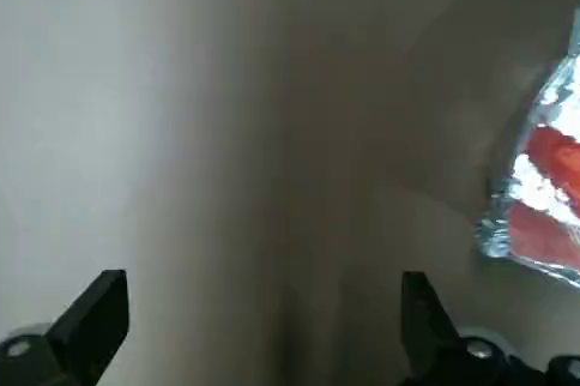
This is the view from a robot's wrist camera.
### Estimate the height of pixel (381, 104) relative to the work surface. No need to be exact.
Its height is 0 cm.

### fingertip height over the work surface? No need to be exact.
The drop is 13 cm.

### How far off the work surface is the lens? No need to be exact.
The camera is at 26 cm.

